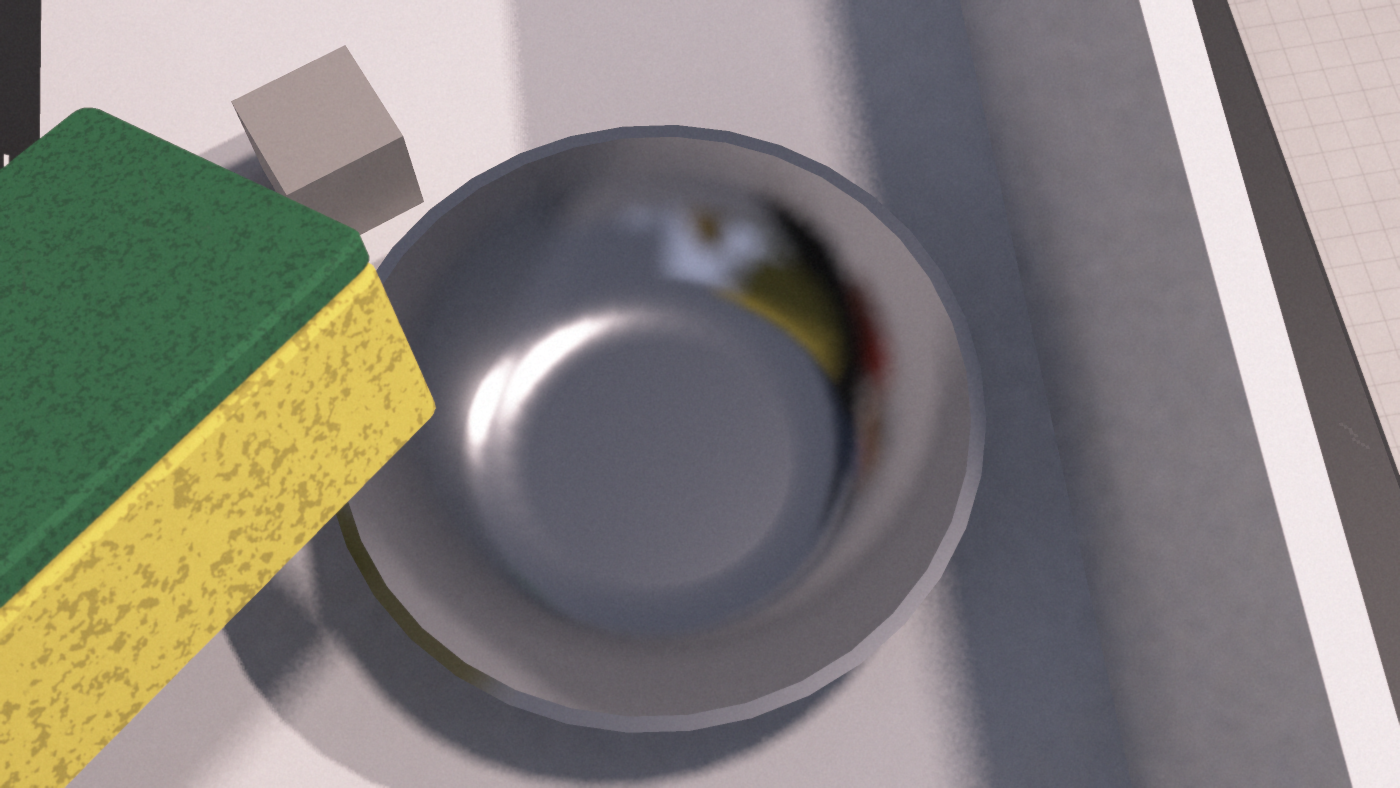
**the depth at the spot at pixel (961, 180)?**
40.8 cm.

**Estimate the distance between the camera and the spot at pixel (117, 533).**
23.5 cm.

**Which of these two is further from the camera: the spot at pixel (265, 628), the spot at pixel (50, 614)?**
The spot at pixel (265, 628).

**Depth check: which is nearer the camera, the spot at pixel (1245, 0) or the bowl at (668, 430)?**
The bowl at (668, 430).

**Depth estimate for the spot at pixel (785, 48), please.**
42.4 cm.

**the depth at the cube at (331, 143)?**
38.2 cm.

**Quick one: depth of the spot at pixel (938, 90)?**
41.8 cm.

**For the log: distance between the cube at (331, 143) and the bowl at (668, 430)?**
9.6 cm.

